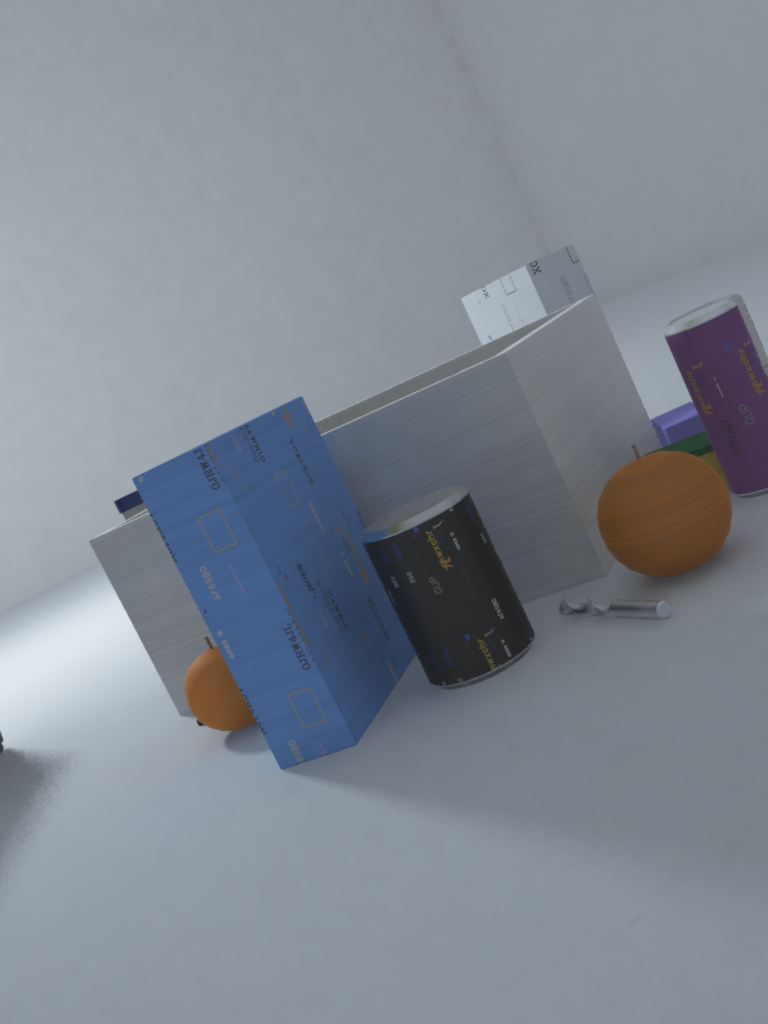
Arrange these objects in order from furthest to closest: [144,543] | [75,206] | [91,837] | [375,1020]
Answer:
1. [75,206]
2. [144,543]
3. [91,837]
4. [375,1020]

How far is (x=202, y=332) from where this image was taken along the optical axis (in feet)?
11.952

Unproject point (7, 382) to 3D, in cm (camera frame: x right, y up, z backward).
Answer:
(-115.5, 39.7, -333.8)

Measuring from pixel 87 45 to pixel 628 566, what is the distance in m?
3.450

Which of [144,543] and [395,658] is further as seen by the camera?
[144,543]

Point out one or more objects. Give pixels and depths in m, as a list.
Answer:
- box (282, 579): 0.651 m

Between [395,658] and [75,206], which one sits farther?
[75,206]

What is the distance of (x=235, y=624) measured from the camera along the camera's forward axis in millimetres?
658

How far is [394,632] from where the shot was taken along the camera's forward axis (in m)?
0.765

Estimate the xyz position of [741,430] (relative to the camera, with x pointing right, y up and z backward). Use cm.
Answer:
(24.8, 5.7, -75.6)

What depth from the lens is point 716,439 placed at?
772mm

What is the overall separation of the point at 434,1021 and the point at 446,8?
172.41 inches

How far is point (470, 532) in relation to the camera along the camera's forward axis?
65.9cm

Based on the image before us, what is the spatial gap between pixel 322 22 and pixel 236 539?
3779 mm

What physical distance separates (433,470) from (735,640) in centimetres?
28.6

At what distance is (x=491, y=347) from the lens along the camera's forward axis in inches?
40.67

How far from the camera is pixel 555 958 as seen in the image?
1.194 ft

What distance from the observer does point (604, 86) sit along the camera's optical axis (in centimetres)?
375.5
